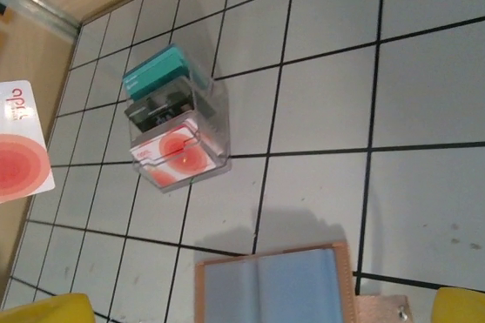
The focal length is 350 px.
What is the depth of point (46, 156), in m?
0.22
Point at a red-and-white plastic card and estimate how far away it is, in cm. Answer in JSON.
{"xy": [8, 140], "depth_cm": 20.4}
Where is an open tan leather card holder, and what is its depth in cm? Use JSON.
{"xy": [274, 316], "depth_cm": 28.3}
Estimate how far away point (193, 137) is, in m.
0.34
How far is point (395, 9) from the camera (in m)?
0.30
